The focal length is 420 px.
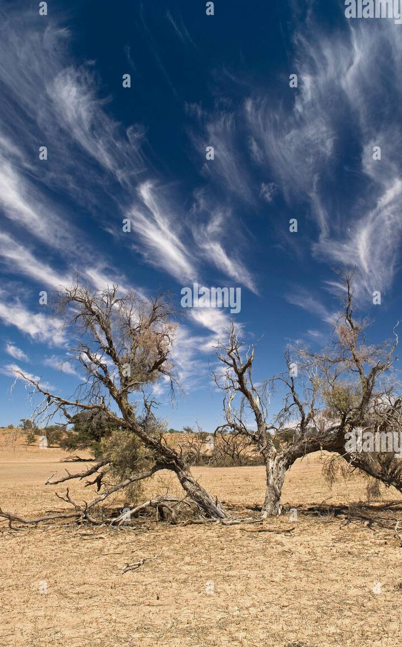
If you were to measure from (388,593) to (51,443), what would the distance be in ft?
189

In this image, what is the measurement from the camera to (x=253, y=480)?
2802 cm

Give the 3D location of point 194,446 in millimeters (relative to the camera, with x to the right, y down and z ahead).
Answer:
(-199, 4123, 13928)

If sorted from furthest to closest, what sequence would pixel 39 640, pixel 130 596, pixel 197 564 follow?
1. pixel 197 564
2. pixel 130 596
3. pixel 39 640

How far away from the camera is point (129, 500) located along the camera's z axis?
52.9 ft

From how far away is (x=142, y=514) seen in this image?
13.9 metres

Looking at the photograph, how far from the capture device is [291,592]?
22.3 feet

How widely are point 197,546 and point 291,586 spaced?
11.4 ft

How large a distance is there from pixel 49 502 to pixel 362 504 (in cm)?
1306

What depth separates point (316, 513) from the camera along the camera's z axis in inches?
556

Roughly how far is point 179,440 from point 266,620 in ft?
28.8

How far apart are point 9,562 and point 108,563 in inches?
84.0

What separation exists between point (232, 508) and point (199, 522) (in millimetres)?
3538

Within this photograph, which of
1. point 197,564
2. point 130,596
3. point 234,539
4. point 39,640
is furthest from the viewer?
point 234,539

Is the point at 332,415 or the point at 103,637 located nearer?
the point at 103,637

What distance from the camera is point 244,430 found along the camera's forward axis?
46.2 feet

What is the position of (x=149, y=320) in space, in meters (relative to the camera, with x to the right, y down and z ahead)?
(-1.68, -0.06, 13.86)

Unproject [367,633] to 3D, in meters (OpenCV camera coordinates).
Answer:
(2.04, 3.81, 5.06)

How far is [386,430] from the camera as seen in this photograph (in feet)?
43.4

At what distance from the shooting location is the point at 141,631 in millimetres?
5338

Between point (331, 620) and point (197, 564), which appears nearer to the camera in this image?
point (331, 620)

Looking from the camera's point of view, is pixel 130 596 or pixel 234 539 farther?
pixel 234 539

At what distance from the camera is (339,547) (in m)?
9.72
